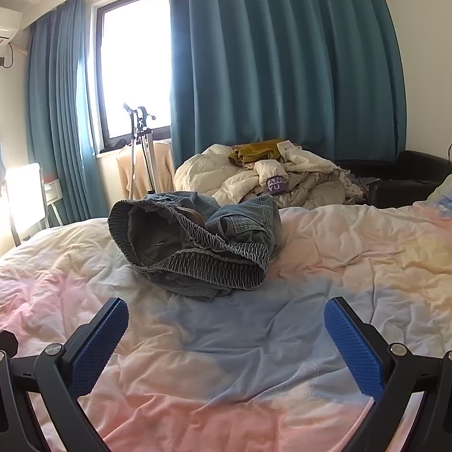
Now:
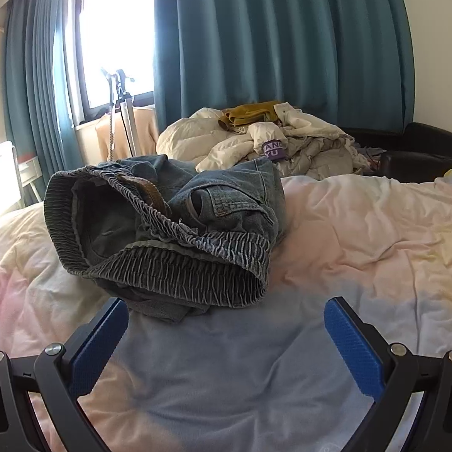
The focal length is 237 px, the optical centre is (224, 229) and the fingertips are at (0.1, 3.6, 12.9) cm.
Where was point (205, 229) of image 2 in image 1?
[229, 241]
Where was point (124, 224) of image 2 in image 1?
[171, 239]
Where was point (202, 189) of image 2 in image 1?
[227, 217]
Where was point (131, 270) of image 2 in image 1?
[182, 266]
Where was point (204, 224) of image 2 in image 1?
[228, 238]
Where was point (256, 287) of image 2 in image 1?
[260, 277]
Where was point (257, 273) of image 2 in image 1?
[261, 264]
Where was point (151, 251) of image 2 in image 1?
[194, 254]
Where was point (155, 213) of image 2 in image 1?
[202, 230]
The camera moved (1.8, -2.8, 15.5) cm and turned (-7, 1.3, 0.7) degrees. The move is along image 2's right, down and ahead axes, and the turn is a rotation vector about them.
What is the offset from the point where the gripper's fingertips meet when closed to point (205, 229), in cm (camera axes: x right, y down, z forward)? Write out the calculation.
Match in image 1: (229, 241)
Lens distortion: small
Corrected for the turn = (229, 241) rotated by (7, -1.3, -0.7) degrees = (224, 212)
Shift in x = 224 - 205 = 19 px
Pixels from centre = 224 - 224 = 0 px
Depth = (focal length × move right - pixels from centre × move ahead) / shift = (237 × 1.8 - 0 × 15.5) / 19 = (426.6 - 0) / 19 = 426.6 / 19 = 22.5 cm
Right of the camera = (x - centre x) × depth / focal length = (205 - 224) × 22.5 / 237 = -1.8 cm
Down from the camera = (y - centre y) × depth / focal length = (229 - 229) × 22.5 / 237 = 0.0 cm
From the fingertips = (right, down, depth) - fingertips = (-1.8, 0.0, 22.5) - (0.1, 3.6, 12.9) = (-1.9, -3.6, 9.6) cm
Is that point where the fingertips would close? no
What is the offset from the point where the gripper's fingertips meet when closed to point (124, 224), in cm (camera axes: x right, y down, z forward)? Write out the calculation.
Match in image 1: (171, 239)
Lens distortion: too large to triangulate
Estimated depth ≈ 28.5 cm
Right of the camera ≈ -12.9 cm
Down from the camera ≈ -0.6 cm
From the fingertips = (right, down, depth) - fingertips = (-12.9, -0.6, 28.5) - (0.1, 3.6, 12.9) = (-13.0, -4.2, 15.6) cm
Is that point where the fingertips would close? no
